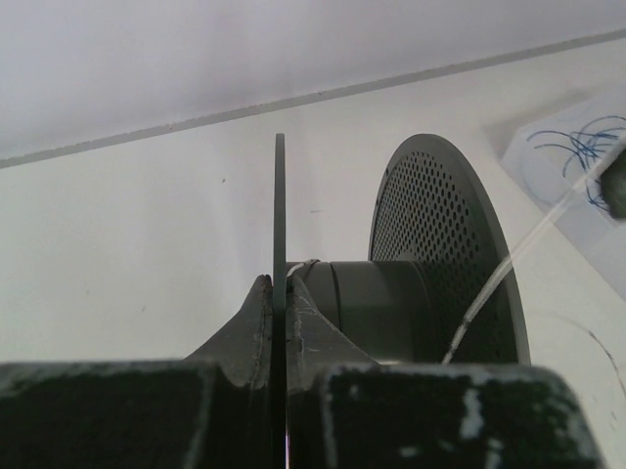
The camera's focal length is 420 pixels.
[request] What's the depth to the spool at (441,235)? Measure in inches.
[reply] 6.4
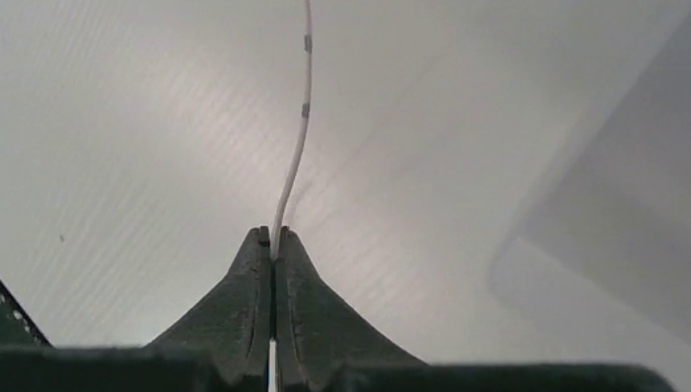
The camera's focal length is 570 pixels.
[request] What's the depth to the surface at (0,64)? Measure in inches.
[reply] 12.0
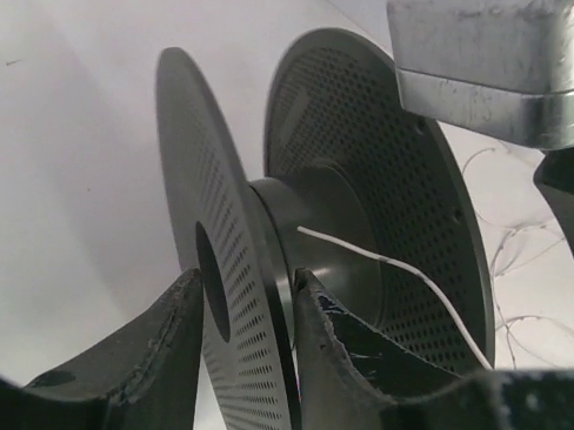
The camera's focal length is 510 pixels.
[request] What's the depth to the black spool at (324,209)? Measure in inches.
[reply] 7.6
